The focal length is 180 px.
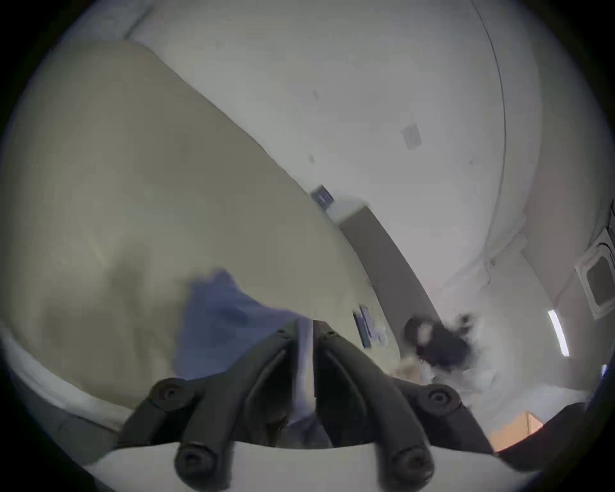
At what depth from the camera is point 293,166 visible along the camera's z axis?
1.162 m

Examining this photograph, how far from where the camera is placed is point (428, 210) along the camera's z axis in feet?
5.802

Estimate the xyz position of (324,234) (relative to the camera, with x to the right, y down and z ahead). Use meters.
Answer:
(0.090, -0.064, 0.980)

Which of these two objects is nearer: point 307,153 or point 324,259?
point 324,259

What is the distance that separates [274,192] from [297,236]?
0.736ft

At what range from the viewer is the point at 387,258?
3.708 ft

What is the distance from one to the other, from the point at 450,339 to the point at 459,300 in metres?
5.428

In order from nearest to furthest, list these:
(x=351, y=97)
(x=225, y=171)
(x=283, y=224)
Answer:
(x=225, y=171) → (x=283, y=224) → (x=351, y=97)

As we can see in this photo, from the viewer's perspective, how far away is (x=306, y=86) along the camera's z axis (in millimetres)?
789

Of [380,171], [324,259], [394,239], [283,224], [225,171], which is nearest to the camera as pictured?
[225,171]

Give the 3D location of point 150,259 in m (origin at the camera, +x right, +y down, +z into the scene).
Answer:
(-0.191, 0.016, 0.166)

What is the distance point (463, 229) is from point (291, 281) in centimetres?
318.5

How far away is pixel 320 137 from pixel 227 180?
2.882ft

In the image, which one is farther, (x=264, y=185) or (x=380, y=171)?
(x=380, y=171)

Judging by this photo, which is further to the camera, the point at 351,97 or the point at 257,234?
the point at 351,97

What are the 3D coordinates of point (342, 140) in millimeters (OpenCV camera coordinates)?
(239, -732, 1097)

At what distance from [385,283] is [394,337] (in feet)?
1.105

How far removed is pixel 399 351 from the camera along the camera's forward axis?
2.582ft

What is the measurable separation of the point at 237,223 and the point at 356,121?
112.6 centimetres

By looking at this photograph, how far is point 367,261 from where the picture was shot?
1201 mm

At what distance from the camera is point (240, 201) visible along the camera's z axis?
424 millimetres

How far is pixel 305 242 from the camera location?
66.1 centimetres

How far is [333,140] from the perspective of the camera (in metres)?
1.086
